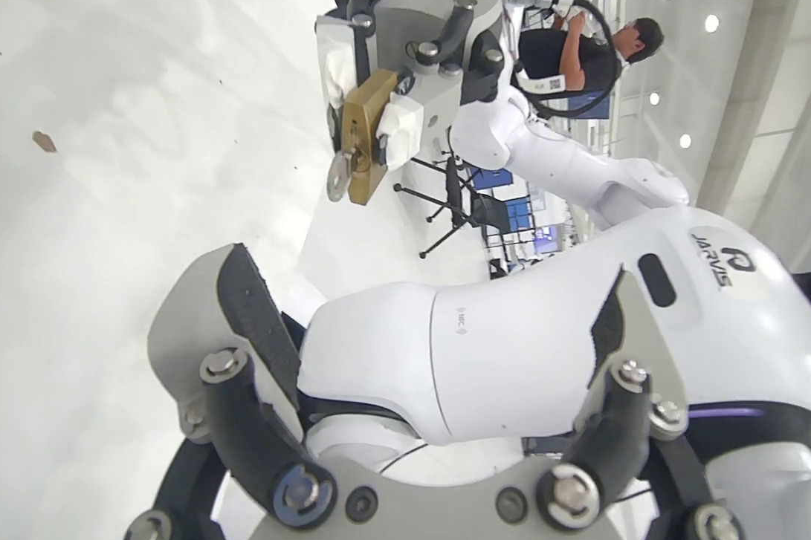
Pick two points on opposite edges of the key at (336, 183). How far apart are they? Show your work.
True size ≈ 1.8 cm
Edge pixels: (332, 201), (345, 152)
Apparent size = sqrt((345 - 332)^2 + (201 - 152)^2) = 51 px
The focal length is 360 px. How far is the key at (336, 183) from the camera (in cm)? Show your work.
Distance = focal length * true size / apparent size = 360 * 1.8 / 51 = 12.7 cm
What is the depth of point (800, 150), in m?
3.50
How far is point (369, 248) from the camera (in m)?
2.13
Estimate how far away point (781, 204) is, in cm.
392.5
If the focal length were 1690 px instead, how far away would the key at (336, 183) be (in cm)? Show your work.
Distance = focal length * true size / apparent size = 1690 * 1.8 / 51 = 59.6 cm
